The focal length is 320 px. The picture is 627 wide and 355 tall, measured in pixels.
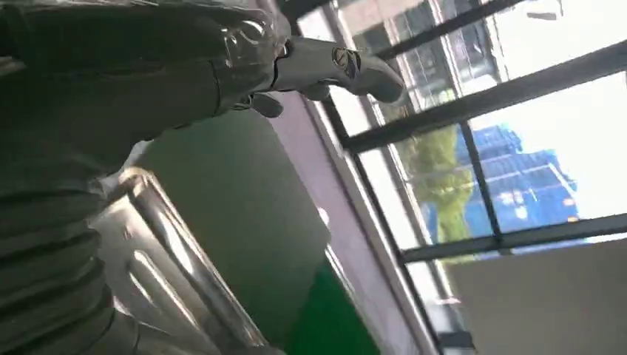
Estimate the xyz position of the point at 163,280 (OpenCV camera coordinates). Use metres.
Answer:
(-0.148, 0.098, 0.301)

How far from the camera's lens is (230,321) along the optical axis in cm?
34.1

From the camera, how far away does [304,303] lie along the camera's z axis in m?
0.597

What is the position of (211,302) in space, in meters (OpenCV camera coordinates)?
(-0.113, 0.130, 0.330)

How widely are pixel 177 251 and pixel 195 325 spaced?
0.253 ft

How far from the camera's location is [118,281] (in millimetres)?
270

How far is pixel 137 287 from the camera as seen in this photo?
28.2cm

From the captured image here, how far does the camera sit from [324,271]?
2.334 feet

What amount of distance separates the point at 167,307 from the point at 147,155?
0.620 feet

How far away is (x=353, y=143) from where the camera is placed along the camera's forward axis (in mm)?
2462

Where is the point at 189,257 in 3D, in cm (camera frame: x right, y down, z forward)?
(-13.1, 8.0, 31.9)

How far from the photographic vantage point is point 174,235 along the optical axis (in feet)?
1.018

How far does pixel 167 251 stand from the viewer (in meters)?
0.306

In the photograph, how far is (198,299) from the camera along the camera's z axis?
12.68 inches
